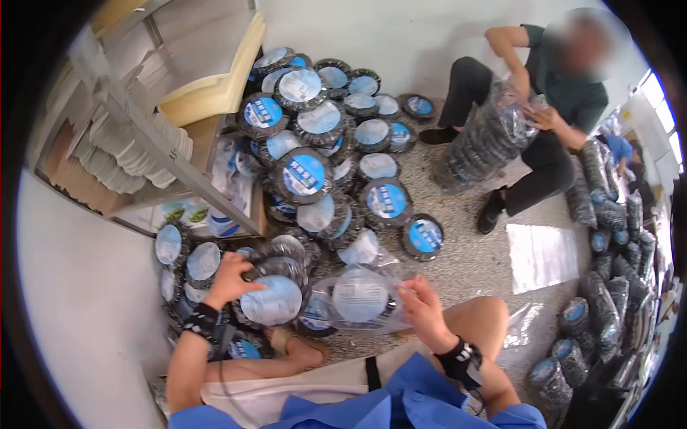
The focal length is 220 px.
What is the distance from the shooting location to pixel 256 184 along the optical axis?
790 millimetres

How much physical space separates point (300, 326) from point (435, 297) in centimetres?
56.8

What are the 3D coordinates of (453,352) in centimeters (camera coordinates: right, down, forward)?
(17.6, 21.9, 31.0)

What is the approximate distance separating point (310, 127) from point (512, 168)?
118.1 centimetres

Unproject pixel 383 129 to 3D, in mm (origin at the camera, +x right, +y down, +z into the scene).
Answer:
(132, -438, 906)

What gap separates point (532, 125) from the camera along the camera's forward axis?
1.543 ft

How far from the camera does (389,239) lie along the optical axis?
896 mm

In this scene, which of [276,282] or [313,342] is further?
[313,342]

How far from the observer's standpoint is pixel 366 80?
37.43 inches

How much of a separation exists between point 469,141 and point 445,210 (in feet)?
1.173

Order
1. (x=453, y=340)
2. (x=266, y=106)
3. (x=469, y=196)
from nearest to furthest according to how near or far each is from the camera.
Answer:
(x=453, y=340) → (x=266, y=106) → (x=469, y=196)

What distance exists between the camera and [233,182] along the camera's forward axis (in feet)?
2.338

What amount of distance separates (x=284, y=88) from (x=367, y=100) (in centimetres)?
47.2

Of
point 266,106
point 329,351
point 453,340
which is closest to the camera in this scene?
point 453,340

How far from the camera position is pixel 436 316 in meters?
0.337

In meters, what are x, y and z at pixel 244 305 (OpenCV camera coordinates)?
(-0.254, 0.182, 0.443)

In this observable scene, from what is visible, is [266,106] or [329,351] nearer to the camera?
[266,106]

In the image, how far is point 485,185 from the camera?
1.013 m

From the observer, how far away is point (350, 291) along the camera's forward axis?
1.921ft

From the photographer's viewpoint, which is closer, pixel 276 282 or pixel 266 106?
pixel 276 282

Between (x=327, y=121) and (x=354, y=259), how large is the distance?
50.8 cm

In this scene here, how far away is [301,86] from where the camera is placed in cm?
64.9

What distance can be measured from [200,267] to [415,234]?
0.803 meters
